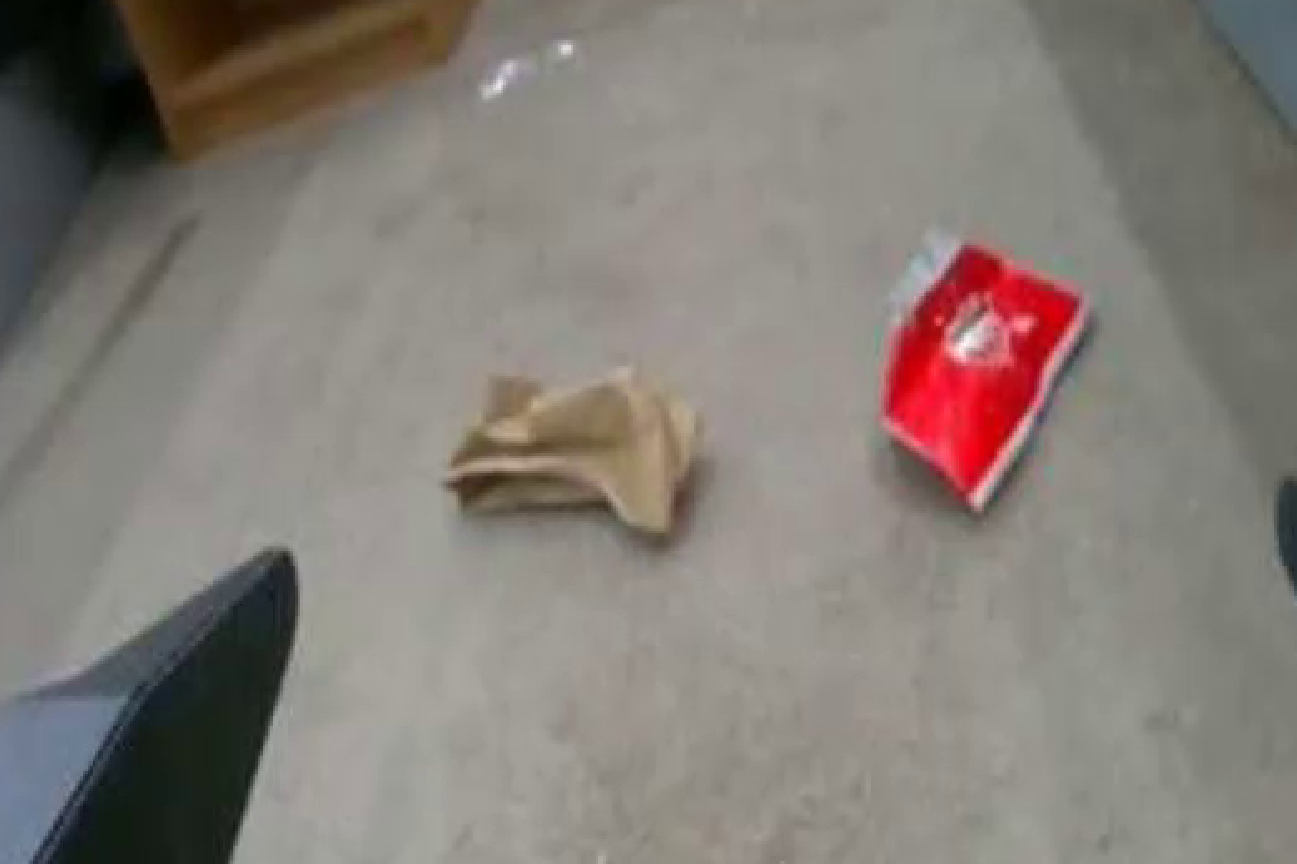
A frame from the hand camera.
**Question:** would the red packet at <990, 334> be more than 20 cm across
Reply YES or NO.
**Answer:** NO.

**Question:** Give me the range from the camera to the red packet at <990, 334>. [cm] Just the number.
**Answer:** 73.2

